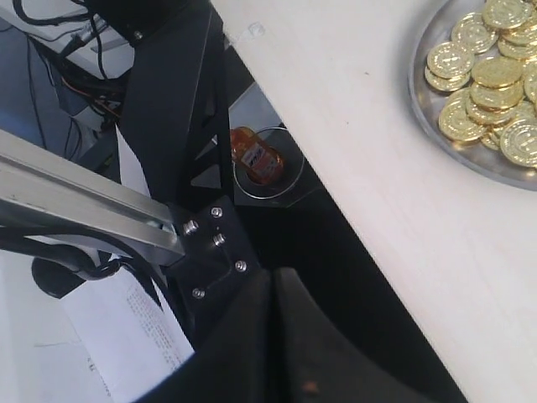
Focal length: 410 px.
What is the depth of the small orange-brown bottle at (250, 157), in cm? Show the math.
Physical size ≈ 10.5 cm
Endpoints: (241, 167), (265, 143)
Size in the image = sqrt((265 - 241)^2 + (167 - 143)^2) = 34 px
Distance from the camera = focal length * physical size / size in the image = 410 * 10.5 / 34 = 126.6 cm
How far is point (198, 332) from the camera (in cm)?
30.5
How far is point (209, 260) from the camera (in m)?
0.32
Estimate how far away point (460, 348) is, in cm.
27.9
